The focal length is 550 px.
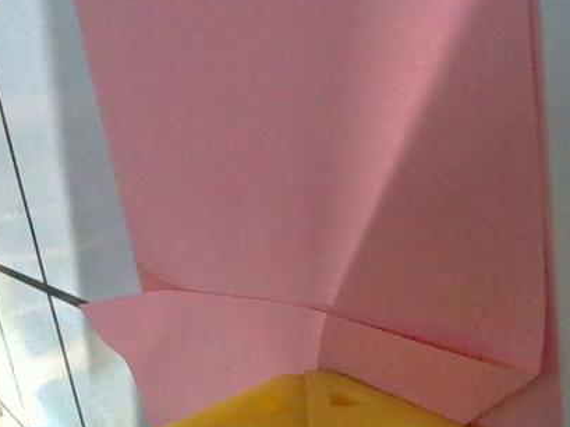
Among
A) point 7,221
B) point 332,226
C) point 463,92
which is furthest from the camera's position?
point 7,221

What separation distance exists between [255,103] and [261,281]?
1.23 inches

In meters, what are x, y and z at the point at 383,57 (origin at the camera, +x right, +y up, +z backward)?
(0.012, 0.019, -0.067)

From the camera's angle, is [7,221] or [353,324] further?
[7,221]

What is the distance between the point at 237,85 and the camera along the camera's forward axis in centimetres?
9.0

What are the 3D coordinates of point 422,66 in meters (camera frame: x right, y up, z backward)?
(0.016, 0.017, -0.063)

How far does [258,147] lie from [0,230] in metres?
0.186

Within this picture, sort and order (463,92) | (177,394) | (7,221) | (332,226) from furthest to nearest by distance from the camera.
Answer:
(7,221)
(177,394)
(332,226)
(463,92)

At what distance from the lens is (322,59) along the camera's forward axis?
0.075m

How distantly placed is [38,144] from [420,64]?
5.52 inches

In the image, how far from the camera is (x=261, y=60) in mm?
84

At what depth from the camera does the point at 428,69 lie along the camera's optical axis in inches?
2.47

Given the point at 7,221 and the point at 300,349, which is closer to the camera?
the point at 300,349

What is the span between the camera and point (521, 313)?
62 mm

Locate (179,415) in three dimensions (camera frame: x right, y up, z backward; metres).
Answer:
(-0.027, -0.051, -0.140)

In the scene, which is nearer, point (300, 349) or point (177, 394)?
point (300, 349)

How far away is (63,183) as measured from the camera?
0.162 m

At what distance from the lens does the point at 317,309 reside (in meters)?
0.089

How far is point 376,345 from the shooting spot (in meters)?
0.081

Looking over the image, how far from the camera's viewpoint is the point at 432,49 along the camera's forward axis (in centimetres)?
6.2

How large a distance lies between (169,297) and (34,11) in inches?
3.36

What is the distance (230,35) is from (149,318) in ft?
0.256

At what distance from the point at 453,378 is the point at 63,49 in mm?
120
